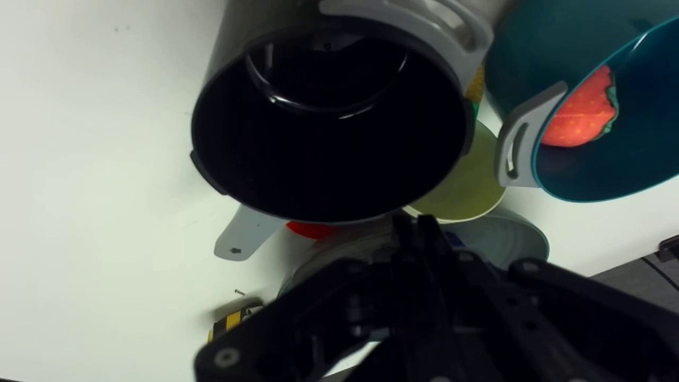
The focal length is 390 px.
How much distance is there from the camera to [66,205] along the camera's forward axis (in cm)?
28.9

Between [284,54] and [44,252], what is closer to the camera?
[284,54]

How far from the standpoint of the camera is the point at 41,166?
260 millimetres

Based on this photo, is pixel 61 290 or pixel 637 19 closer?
pixel 637 19

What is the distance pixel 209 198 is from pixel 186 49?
0.123 metres

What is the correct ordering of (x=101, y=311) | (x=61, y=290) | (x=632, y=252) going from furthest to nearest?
(x=632, y=252), (x=101, y=311), (x=61, y=290)

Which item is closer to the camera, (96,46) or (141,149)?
(96,46)

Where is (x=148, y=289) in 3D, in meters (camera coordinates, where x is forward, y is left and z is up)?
(0.387, 0.192, -0.097)

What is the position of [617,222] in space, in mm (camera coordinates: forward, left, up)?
(415, -294, -33)

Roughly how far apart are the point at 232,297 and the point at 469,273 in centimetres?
35.0

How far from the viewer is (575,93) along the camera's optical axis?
21.4cm

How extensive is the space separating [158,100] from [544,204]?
0.339 m

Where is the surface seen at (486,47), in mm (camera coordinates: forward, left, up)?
(132, -49, 49)

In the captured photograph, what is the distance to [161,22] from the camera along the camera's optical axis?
0.664 feet

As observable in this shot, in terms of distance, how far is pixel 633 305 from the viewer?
0.102 metres

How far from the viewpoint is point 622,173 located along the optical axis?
229mm

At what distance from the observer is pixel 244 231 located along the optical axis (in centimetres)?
23.3

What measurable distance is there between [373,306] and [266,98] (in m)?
0.146

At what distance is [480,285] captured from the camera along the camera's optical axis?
10.5 cm

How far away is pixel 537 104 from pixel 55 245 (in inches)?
14.26

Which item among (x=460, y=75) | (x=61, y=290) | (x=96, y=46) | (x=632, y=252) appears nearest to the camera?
(x=460, y=75)

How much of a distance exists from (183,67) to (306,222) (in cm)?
11.5

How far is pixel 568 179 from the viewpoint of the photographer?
228 millimetres
